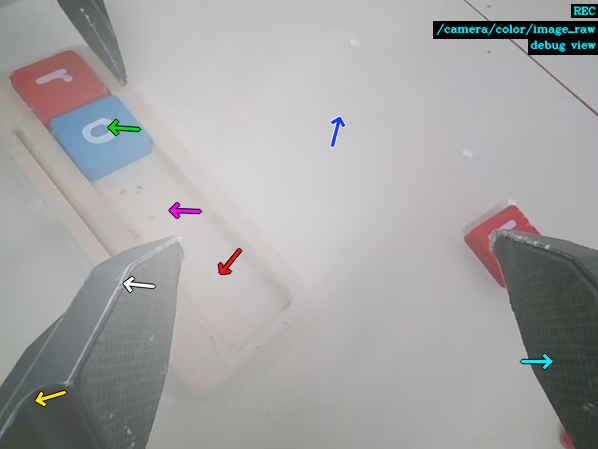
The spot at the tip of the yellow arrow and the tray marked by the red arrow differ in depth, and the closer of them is the spot at the tip of the yellow arrow.
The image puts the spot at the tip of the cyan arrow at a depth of eight centimetres.
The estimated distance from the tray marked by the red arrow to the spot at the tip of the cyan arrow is twelve centimetres.
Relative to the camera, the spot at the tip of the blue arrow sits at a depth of twenty-two centimetres.
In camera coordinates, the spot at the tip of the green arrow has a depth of nineteen centimetres.
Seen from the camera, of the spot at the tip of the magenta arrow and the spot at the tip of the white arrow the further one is the spot at the tip of the magenta arrow.
